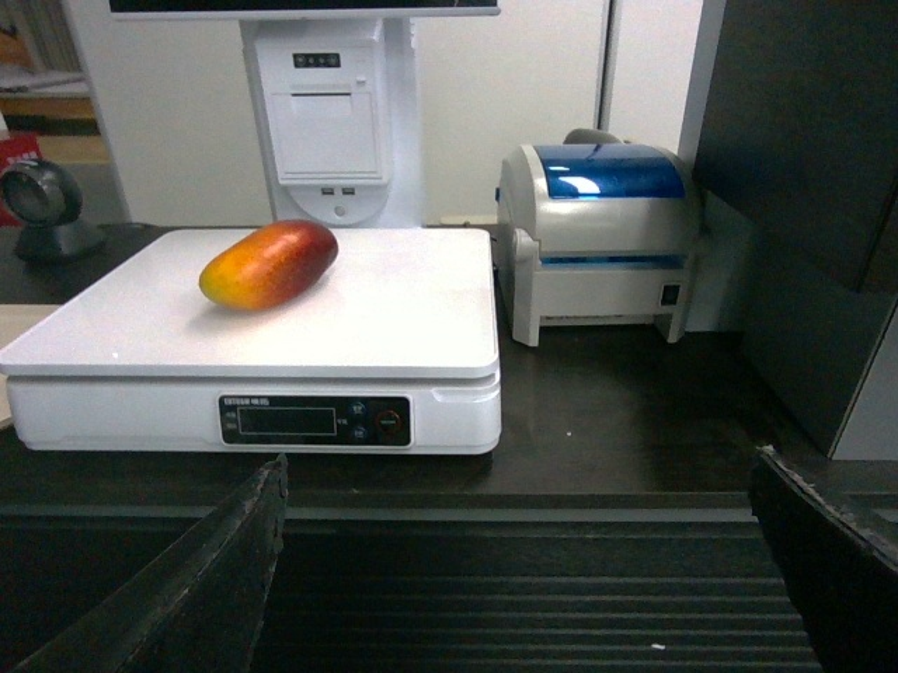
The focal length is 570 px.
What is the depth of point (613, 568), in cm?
43.2
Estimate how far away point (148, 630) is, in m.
0.064
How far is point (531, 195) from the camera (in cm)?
51.4
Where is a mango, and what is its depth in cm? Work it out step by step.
Position in the image: (268, 262)
Edge pixels: (214, 302), (328, 230)
Apparent size = √((328 - 214)² + (302 - 230)²) = 135 px
True size ≈ 10.9 cm
Depth = focal length · true size / apparent size = 570 · 10.9 / 135 = 46.0 cm
